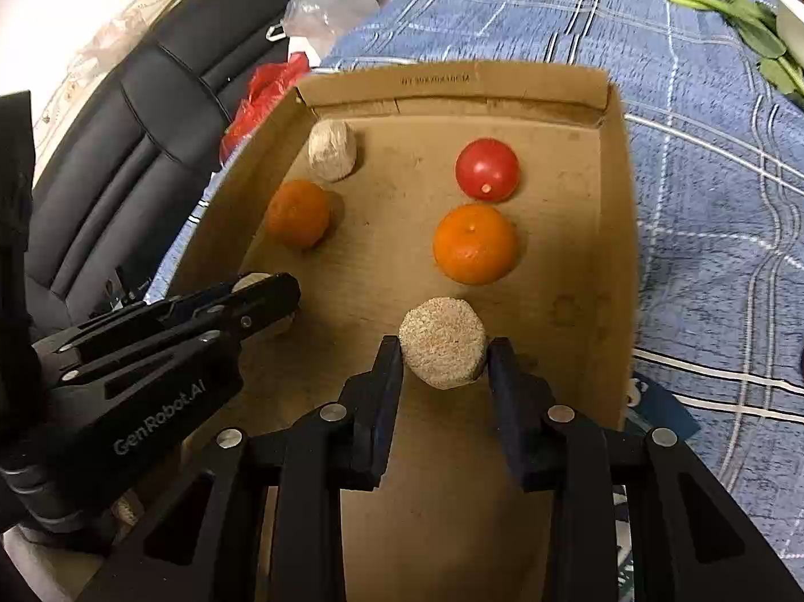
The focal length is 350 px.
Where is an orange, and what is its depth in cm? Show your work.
Pixel: (474, 246)
Edges: (433, 244), (517, 244)
Span in the image = 517 - 433 = 84 px
Physical span ~ 3.4 cm
Depth = focal length * physical span / span in the image = 350 * 3.4 / 84 = 14.2 cm
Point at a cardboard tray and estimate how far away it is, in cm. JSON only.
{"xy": [448, 528], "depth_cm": 10.8}
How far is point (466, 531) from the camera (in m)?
0.106
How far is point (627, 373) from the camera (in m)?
0.093
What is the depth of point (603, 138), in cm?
16.6
